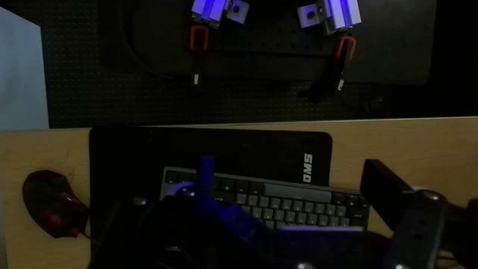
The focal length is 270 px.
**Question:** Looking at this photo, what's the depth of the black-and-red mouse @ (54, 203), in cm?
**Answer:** 40.9cm

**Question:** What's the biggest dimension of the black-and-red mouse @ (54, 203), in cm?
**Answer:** 11.8cm

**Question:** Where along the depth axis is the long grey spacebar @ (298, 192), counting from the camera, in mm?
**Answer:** 452mm

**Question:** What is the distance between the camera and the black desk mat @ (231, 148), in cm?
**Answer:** 45.6cm

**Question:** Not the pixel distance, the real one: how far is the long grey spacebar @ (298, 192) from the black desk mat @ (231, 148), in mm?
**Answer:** 132mm

